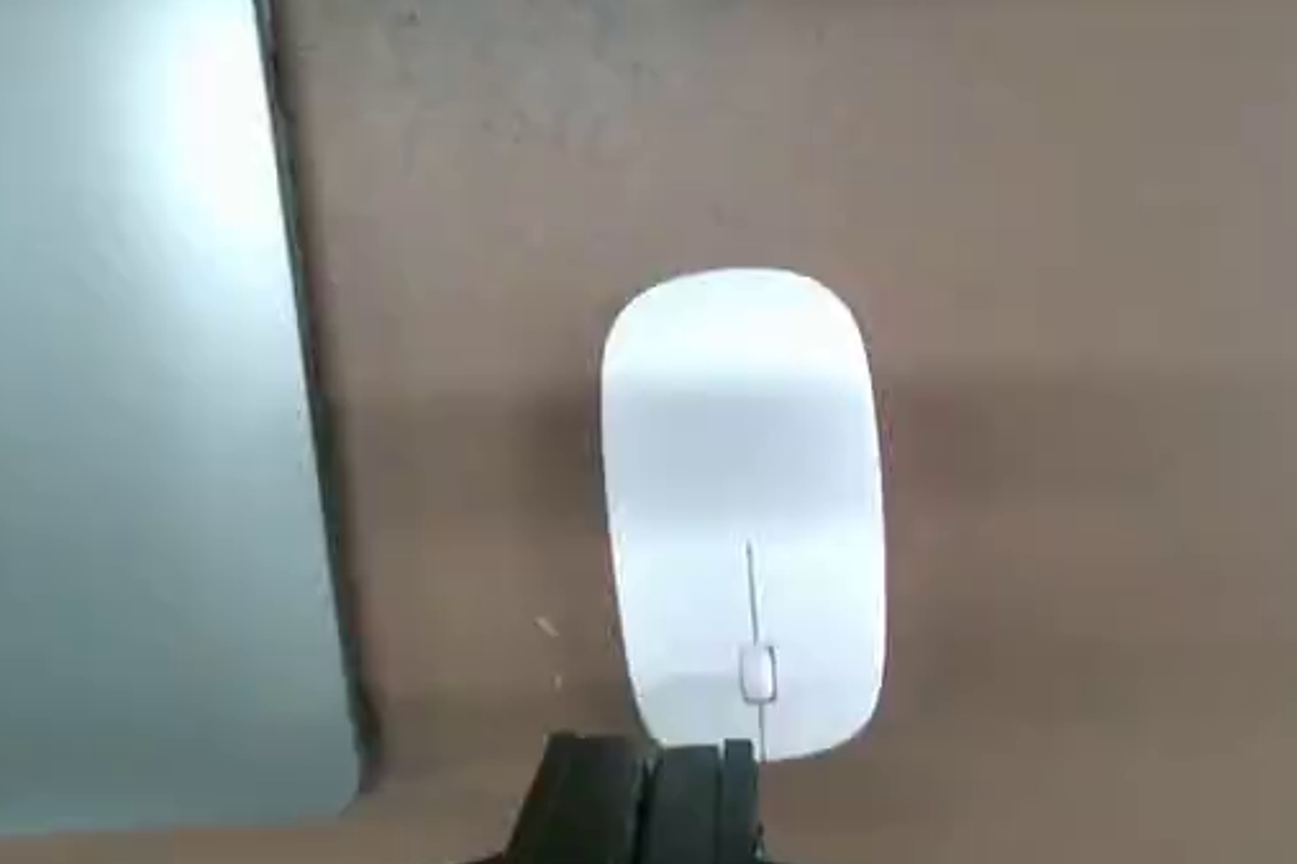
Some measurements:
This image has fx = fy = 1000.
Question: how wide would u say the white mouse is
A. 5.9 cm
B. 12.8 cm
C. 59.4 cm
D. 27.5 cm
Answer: A

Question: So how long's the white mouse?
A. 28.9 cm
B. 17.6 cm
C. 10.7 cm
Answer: C

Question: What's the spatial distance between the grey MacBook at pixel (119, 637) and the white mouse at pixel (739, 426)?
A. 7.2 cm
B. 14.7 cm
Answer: B

